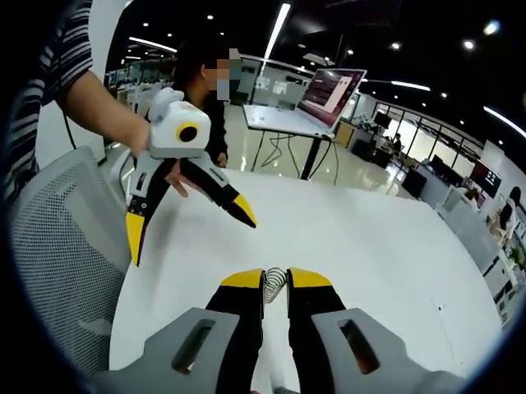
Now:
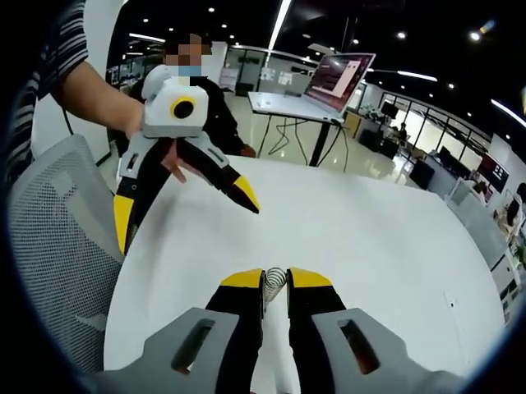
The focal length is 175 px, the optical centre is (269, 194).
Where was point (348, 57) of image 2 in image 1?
[341, 72]
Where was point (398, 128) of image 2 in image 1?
[390, 138]
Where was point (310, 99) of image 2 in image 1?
[302, 113]
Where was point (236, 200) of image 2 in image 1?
[235, 216]
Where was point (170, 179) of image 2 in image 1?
[170, 191]
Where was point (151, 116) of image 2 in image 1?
[158, 138]
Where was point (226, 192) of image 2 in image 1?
[226, 208]
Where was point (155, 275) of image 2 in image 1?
[159, 283]
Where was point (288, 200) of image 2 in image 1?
[282, 214]
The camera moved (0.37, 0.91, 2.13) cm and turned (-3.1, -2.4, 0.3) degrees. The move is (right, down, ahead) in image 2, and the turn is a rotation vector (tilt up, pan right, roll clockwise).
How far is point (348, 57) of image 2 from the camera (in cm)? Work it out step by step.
In image 1: (341, 72)
Lens distortion: too large to triangulate
Depth by eye ≈ 40.8 cm
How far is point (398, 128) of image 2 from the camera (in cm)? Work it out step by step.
In image 1: (390, 138)
Lens distortion: too large to triangulate
Depth by eye ≈ 383.6 cm
